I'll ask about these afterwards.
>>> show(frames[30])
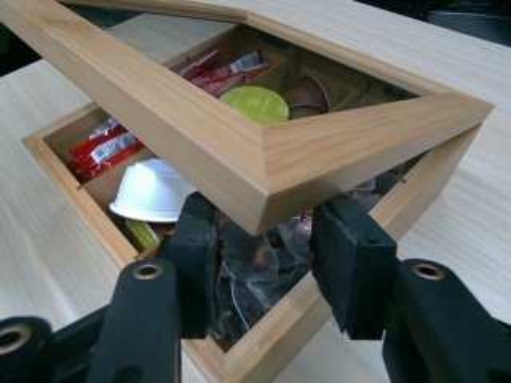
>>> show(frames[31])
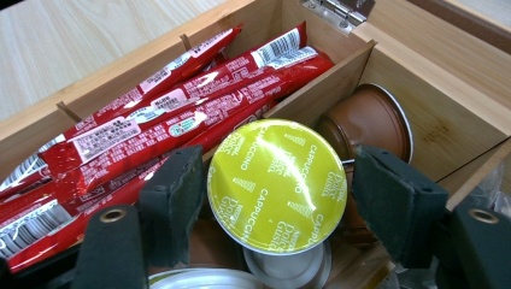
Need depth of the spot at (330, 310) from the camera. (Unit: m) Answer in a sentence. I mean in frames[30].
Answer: The camera's distance to the spot at (330, 310) comes out to 0.212 meters.
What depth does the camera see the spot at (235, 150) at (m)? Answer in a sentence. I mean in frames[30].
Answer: The estimated depth of the spot at (235, 150) from the camera is 0.085 meters.
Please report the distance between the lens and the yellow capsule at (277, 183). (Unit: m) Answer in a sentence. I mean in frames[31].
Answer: The picture puts the yellow capsule at (277, 183) at a depth of 0.098 meters.
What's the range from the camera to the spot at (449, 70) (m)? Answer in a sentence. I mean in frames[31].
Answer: The camera is separated from the spot at (449, 70) by 0.116 meters.
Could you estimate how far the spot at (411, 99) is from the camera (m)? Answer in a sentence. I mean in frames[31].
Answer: From where the picture was taken, the spot at (411, 99) is about 0.125 meters away.
